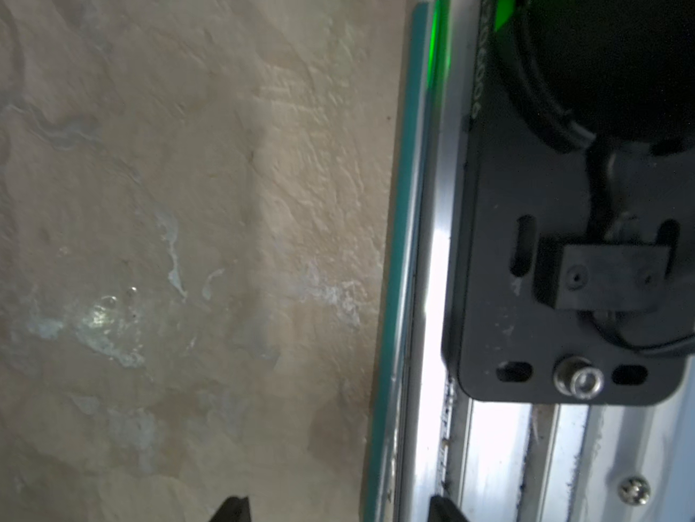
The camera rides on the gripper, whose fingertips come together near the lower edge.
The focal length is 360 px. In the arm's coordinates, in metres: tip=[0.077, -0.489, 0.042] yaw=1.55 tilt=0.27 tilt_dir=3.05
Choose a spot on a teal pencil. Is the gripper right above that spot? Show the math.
Teal pencil: pixel (391, 334)
Going straight down, the gripper lands at: (344, 458)
Error right in the image ~ 0.014 m
Error up in the image ~ 0.041 m
Image right, in the arm's axes = (cos(yaw), sin(yaw)) = (cos(1.55), sin(1.55)) = (0.021, 1.000)
Image up, in the arm's axes = (-sin(yaw), cos(yaw)) = (-1.000, 0.021)
Move = error right * image right + error up * image up = 0.014 * (0.021, 1.000) + 0.041 * (-1.000, 0.021) = (-0.041, 0.015) m
Target = tip + move = (0.077, -0.489) + (-0.041, 0.015) = (0.036, -0.474) m
Length of the move = sqrt((-0.041)**2 + 0.015**2) = 0.044 m
Lined up (within 0.02 m)? 0.044 >= 0.02, so no
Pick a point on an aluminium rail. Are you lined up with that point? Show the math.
Aluminium rail: pixel (433, 278)
Going straight down, the gripper lands at: (344, 458)
Error right in the image ~ 0.027 m
Error up in the image ~ 0.058 m
Image right, in the arm's axes = (cos(yaw), sin(yaw)) = (cos(1.55), sin(1.55)) = (0.021, 1.000)
Image up, in the arm's axes = (-sin(yaw), cos(yaw)) = (-1.000, 0.021)
Move = error right * image right + error up * image up = 0.027 * (0.021, 1.000) + 0.058 * (-1.000, 0.021) = (-0.057, 0.028) m
Target = tip + move = (0.077, -0.489) + (-0.057, 0.028) = (0.020, -0.461) m
Length of the move = sqrt((-0.057)**2 + 0.028**2) = 0.064 m
Lined up (within 0.02 m)? 0.064 >= 0.02, so no
